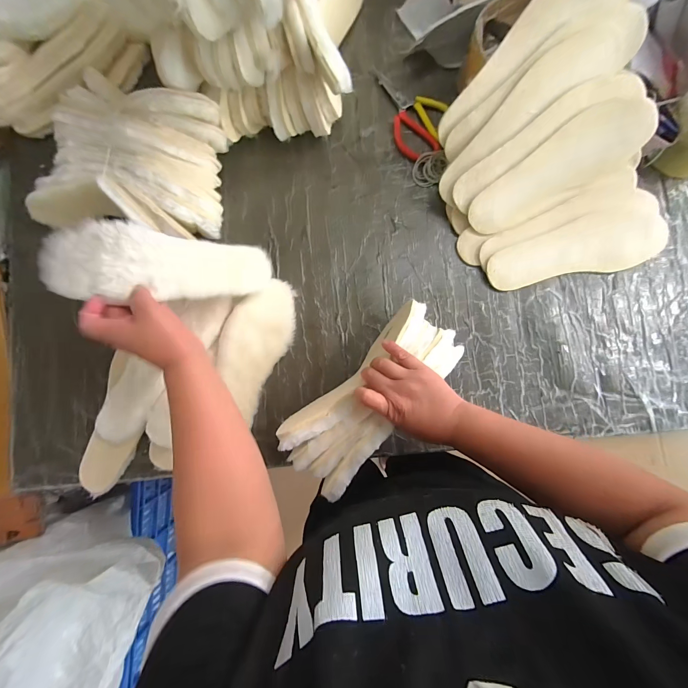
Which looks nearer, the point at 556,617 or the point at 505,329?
the point at 556,617

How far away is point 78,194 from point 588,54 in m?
0.720

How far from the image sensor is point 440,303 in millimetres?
510

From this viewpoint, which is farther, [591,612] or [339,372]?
[339,372]

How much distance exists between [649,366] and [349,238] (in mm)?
501

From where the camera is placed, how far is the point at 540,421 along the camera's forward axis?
47.6 centimetres

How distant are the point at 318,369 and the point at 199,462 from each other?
22.9cm

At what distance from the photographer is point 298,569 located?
264 mm

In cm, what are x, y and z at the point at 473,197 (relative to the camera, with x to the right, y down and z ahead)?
(19.6, -22.1, 47.8)

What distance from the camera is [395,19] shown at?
0.542 m

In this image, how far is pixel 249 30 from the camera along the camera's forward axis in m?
0.392

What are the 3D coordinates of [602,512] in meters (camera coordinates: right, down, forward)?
(0.240, 0.157, 0.294)

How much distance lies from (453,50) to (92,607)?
1.151 m

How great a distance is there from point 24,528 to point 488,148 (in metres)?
0.957

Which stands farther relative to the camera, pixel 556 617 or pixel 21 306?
pixel 21 306

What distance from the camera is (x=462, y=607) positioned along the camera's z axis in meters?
0.207

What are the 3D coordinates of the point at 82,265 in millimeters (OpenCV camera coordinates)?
(-292, -88, 354)

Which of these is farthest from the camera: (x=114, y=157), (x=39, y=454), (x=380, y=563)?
(x=39, y=454)

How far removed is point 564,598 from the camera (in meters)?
0.190

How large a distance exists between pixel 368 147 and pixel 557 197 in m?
0.311

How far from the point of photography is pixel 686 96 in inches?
16.94

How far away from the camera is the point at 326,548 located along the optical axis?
0.850 ft

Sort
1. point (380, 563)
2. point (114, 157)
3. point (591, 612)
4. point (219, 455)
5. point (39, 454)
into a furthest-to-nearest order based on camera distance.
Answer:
point (39, 454) > point (114, 157) > point (219, 455) > point (380, 563) > point (591, 612)
